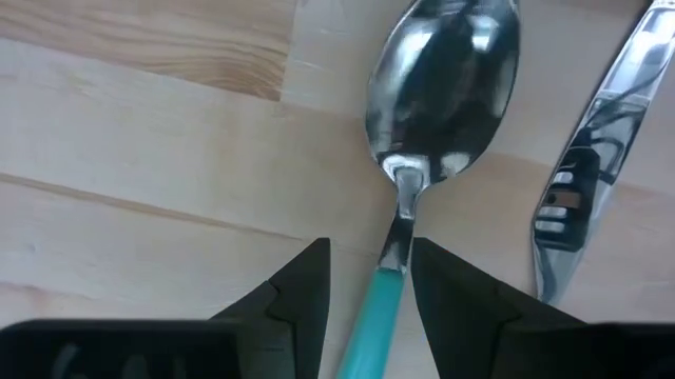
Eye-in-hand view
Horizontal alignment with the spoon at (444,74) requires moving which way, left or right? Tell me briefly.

Right, as far as I can tell.

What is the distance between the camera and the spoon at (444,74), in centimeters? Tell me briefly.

Close to 9.0 centimetres.

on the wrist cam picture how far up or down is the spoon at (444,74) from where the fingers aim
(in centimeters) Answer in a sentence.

That's 5.3 centimetres up, gripper frame.

